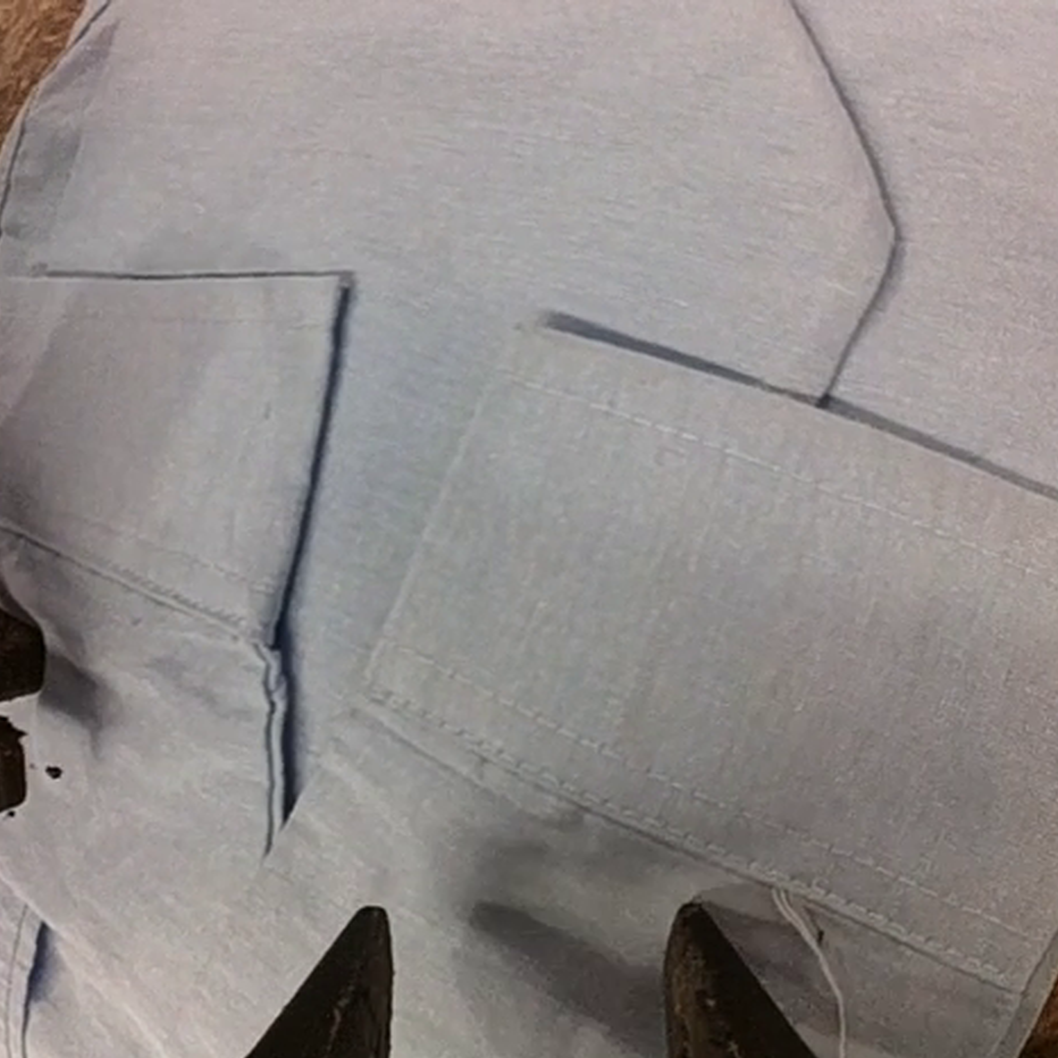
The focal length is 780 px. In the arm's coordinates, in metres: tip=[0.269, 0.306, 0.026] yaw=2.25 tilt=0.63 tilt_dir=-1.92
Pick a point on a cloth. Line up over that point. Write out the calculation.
Cloth: at (571, 466)
Where the gripper would land: (543, 926)
Offset right in the image: about 0.004 m
Offset up in the image: about 0.064 m
Image right, in the arm's axes = (cos(yaw), sin(yaw)) = (cos(2.25), sin(2.25)) = (-0.628, 0.778)
Image up, in the arm's axes = (-sin(yaw), cos(yaw)) = (-0.778, -0.628)
Move = offset right * image right + offset up * image up = 0.004 * (-0.628, 0.778) + 0.064 * (-0.778, -0.628) = (-0.052, -0.037) m
Goal = tip + move = (0.269, 0.306) + (-0.052, -0.037) = (0.217, 0.269) m
Length of the move = sqrt((-0.052)^2 + (-0.037)^2) = 0.064 m
Lined up to begin with (within 0.02 m)? 0.064 >= 0.02, so no
